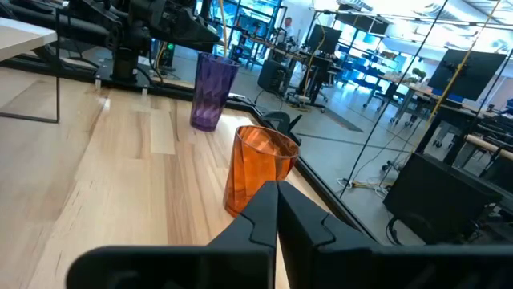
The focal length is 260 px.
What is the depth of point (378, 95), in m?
4.561
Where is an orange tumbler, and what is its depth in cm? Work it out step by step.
Pixel: (258, 170)
Endpoints: (229, 168), (285, 178)
Span in the image = sqrt((285 - 229)^2 + (178 - 168)^2) = 57 px
Real span: about 7.4 cm
Distance = focal length * real span / span in the image = 260 * 7.4 / 57 = 33.8 cm
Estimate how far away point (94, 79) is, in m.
0.644
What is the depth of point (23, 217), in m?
0.261
